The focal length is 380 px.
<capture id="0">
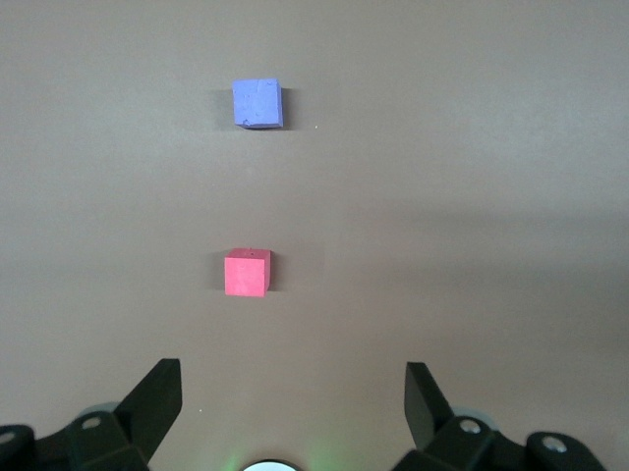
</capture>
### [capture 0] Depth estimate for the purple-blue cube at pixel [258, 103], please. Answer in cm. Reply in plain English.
52.1 centimetres or so.

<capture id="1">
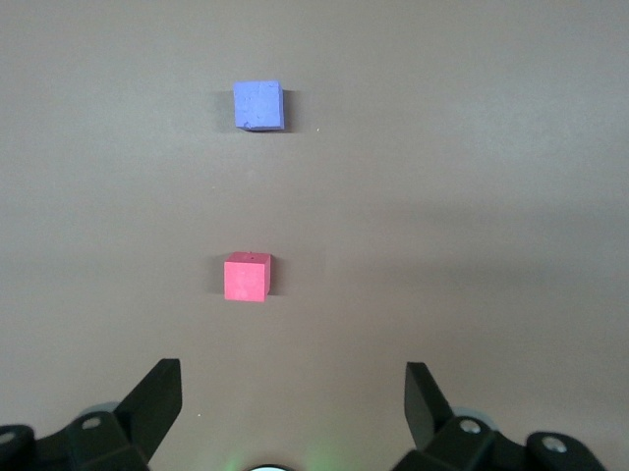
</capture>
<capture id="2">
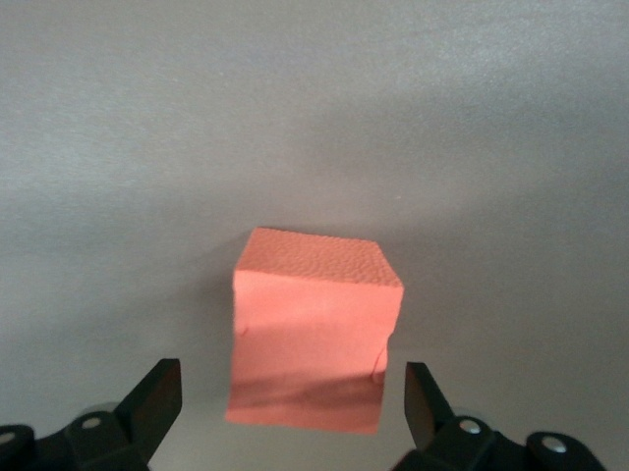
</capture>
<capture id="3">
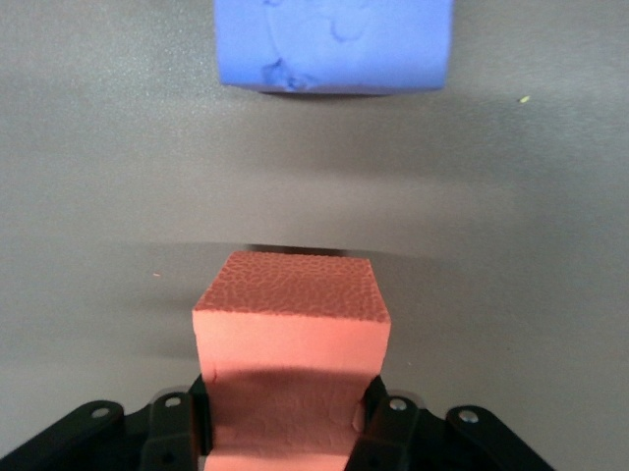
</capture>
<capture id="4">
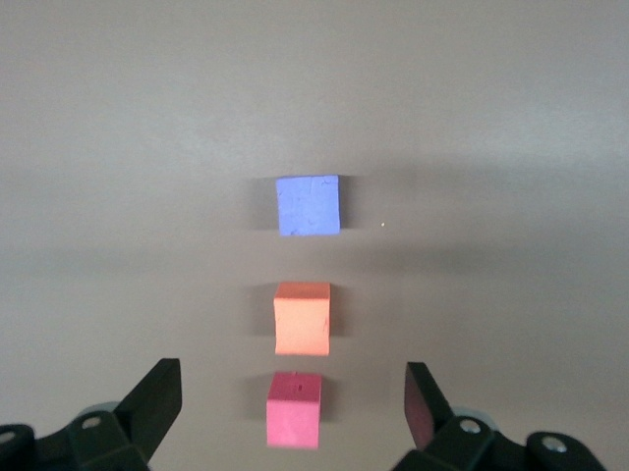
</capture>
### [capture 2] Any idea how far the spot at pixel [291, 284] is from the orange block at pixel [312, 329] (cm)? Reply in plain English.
That's roughly 1.8 centimetres.

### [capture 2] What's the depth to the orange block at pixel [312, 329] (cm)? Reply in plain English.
12.9 centimetres.

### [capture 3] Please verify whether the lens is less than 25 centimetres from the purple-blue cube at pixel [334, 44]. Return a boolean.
True

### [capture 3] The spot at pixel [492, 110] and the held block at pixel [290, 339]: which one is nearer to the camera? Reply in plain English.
That would be the held block at pixel [290, 339].

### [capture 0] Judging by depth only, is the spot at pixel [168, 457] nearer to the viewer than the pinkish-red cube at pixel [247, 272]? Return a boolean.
False

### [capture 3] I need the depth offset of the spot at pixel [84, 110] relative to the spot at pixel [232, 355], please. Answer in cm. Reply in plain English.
Roughly 4.1 centimetres.

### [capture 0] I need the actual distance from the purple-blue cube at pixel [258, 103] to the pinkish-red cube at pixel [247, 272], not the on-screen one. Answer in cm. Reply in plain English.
~24.1 centimetres

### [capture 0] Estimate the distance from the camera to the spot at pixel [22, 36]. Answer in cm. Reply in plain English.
Looks like 56.0 centimetres.

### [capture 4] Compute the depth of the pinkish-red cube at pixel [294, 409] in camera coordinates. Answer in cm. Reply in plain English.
43.0 centimetres from the camera.

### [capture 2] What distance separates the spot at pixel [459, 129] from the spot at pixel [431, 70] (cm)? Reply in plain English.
2.8 centimetres

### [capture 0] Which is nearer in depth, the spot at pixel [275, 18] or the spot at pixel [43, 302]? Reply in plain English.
That would be the spot at pixel [275, 18].

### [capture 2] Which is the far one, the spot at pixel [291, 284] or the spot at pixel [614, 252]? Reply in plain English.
The more distant is the spot at pixel [614, 252].

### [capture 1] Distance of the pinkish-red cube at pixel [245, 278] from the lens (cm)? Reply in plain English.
Maybe 56.0 centimetres.

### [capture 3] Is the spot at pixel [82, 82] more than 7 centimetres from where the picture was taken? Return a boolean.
True

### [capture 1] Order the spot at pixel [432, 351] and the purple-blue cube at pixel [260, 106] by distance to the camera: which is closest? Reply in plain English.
I'd say the purple-blue cube at pixel [260, 106].

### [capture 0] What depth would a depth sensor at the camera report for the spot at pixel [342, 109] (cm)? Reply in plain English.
57.3 centimetres, roughly.

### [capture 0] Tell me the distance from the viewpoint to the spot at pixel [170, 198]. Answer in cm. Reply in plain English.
About 60.5 centimetres.

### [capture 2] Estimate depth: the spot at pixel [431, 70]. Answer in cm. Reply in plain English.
Roughly 16.2 centimetres from the viewpoint.

